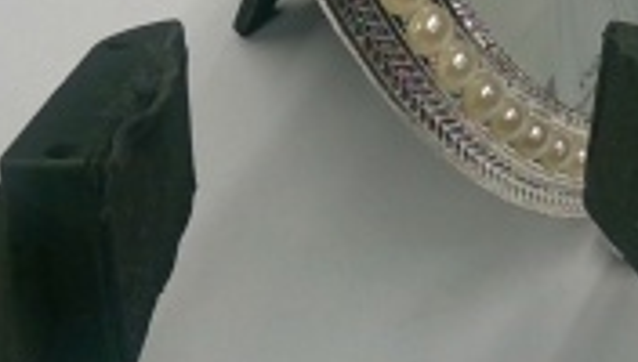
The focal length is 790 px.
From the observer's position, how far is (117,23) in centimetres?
23.1

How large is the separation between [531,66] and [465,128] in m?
0.02

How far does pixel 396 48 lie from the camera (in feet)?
0.35

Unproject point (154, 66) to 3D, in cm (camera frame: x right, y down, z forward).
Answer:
(-2.0, -1.4, 9.5)

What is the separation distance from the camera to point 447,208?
0.586ft

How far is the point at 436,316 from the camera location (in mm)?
166

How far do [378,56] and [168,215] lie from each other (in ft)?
0.12

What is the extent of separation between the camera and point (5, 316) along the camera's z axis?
6.6 cm

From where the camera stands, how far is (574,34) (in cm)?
13.6

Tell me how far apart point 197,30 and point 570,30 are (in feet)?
0.39

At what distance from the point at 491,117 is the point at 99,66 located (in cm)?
5.9

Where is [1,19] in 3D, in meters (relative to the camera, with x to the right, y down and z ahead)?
(-0.098, -0.050, 0.242)

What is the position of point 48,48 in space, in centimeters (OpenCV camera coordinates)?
(-7.9, -3.9, 23.0)

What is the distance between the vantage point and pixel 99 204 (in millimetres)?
76

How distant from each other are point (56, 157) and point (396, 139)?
121 mm

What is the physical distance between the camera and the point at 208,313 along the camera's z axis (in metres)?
0.18

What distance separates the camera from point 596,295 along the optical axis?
16.2 centimetres

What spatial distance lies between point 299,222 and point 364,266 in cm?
1.9
